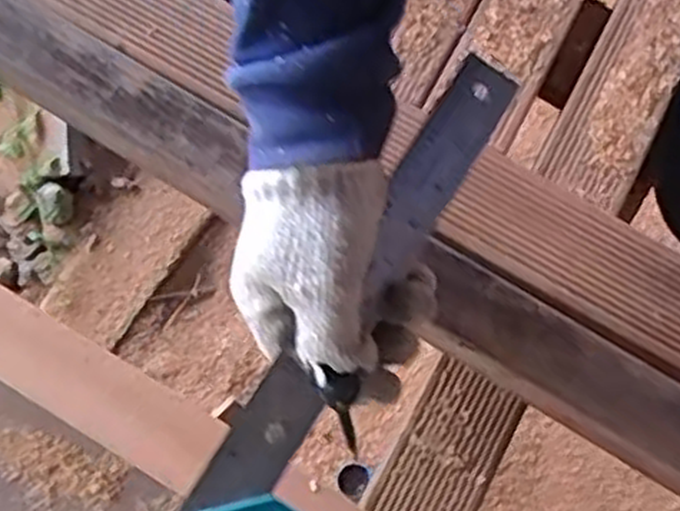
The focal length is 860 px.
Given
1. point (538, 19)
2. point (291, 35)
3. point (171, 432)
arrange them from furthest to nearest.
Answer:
point (538, 19)
point (171, 432)
point (291, 35)

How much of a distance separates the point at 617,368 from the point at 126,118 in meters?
0.340

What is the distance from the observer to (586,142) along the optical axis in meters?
0.624

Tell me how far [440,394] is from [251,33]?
281 millimetres

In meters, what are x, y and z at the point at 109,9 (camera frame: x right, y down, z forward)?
(-0.157, -0.168, 0.584)

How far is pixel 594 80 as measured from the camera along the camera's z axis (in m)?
0.637

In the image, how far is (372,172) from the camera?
0.450 metres

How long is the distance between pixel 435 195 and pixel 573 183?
0.184 meters

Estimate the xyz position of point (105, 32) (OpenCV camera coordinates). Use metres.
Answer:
(-0.158, -0.150, 0.575)

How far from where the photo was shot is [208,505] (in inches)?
17.00

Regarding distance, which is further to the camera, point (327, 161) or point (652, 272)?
point (652, 272)

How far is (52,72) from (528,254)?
327mm

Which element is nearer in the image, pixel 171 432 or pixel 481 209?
pixel 171 432

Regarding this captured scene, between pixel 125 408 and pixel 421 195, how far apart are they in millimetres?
209

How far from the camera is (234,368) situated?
1514 mm

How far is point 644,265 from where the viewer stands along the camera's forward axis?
56.0 cm

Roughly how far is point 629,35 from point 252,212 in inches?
14.35

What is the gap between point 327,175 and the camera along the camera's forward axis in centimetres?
42.2

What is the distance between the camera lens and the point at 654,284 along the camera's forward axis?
1.820ft

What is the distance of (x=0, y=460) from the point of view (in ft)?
1.989

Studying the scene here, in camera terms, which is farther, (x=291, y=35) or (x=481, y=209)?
(x=481, y=209)

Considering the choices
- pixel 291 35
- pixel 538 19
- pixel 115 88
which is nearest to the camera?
pixel 291 35

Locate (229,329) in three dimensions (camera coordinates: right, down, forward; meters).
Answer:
(-0.196, 0.132, 1.535)
